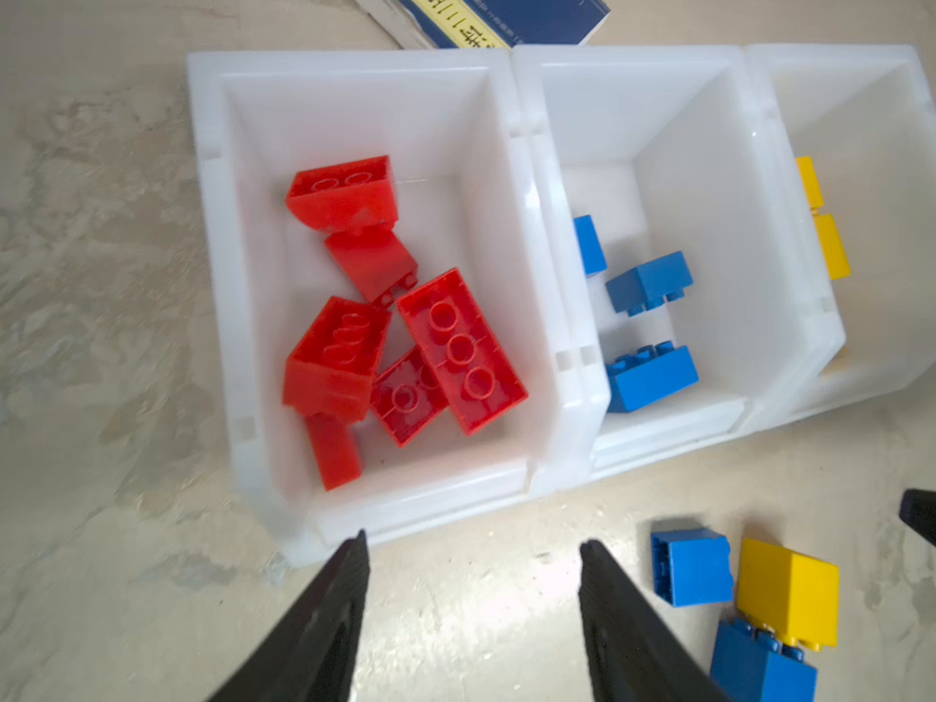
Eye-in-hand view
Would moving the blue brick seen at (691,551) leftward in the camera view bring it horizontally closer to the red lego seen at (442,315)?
yes
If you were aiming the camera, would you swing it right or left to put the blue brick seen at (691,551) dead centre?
right
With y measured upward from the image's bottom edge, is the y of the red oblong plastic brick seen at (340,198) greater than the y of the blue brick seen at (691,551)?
yes
